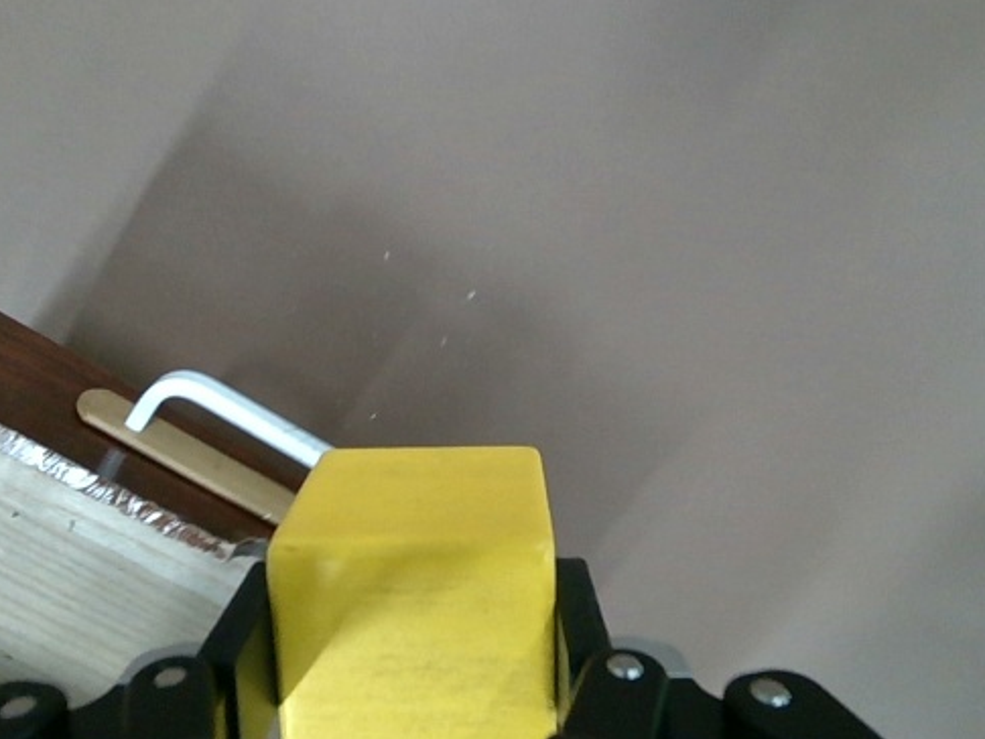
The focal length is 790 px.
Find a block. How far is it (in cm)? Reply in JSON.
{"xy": [415, 603], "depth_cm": 13.9}
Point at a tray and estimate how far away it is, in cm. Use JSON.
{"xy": [19, 573], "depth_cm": 36.2}
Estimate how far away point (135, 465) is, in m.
0.303
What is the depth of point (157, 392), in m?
0.314
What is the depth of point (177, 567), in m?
0.366
